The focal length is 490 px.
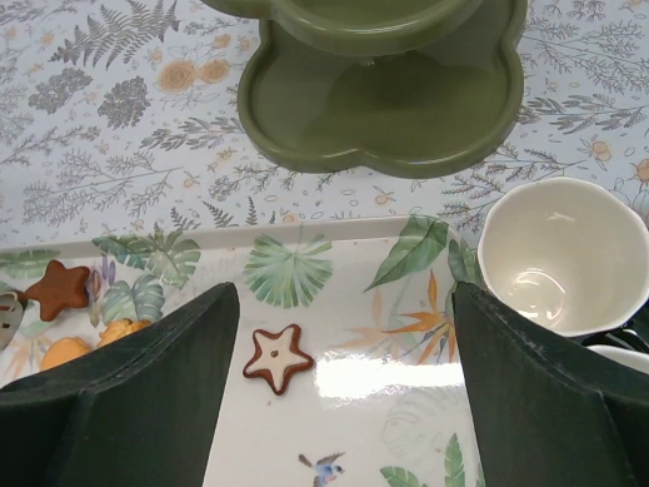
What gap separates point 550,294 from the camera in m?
0.289

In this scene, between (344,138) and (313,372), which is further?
(344,138)

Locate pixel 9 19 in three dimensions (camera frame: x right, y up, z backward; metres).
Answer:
(-0.379, 0.270, -0.598)

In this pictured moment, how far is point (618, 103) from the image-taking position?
14.72 inches

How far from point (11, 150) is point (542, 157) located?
0.513 metres

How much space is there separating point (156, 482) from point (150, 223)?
377mm

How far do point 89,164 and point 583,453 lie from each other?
0.505 metres

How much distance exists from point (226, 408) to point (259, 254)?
0.386ft

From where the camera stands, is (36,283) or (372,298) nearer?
(372,298)

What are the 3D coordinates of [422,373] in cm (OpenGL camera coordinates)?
(6.7, -8.9, -33.6)

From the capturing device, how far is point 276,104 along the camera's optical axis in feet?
1.466

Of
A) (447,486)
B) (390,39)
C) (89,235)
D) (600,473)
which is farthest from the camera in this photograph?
(89,235)

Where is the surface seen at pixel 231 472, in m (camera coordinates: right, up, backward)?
(-0.063, -0.156, -0.341)

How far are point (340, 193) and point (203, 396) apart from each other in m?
0.302

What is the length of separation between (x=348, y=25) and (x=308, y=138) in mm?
159

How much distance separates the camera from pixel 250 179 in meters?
0.433

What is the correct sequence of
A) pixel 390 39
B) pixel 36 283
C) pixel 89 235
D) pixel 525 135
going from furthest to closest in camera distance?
pixel 89 235
pixel 36 283
pixel 525 135
pixel 390 39

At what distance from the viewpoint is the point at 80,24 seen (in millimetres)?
564

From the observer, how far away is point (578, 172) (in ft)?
1.189

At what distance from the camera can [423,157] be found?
0.389 meters

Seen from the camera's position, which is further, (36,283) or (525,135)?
(36,283)

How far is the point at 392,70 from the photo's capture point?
0.432 meters

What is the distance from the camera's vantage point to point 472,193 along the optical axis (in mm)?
378
